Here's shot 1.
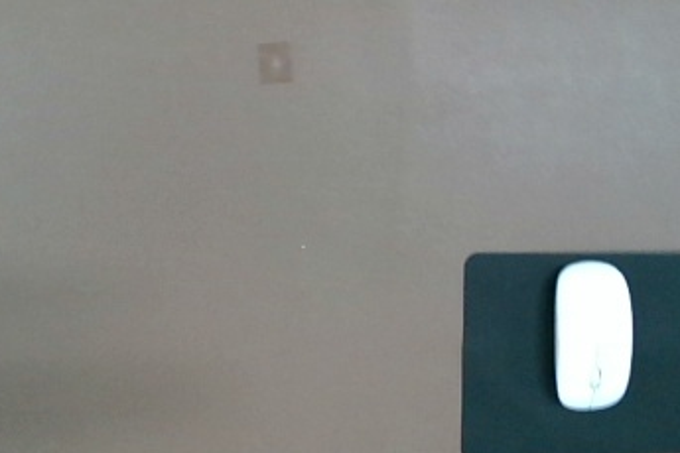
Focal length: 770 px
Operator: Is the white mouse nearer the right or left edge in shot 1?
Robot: Right.
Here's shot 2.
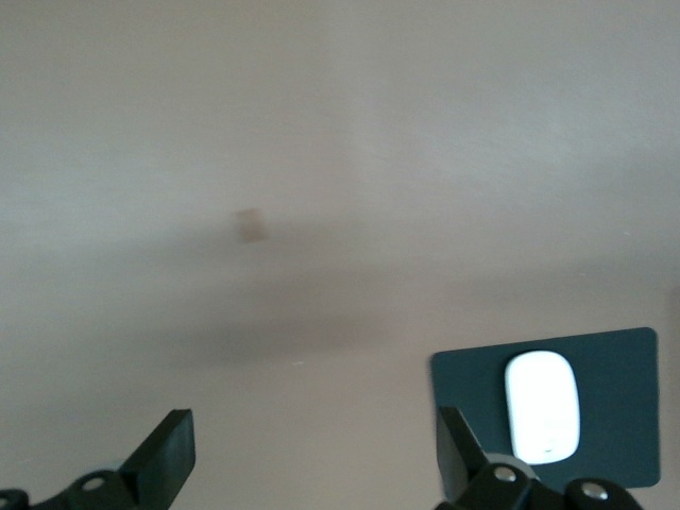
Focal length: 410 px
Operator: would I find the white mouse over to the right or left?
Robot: Right.
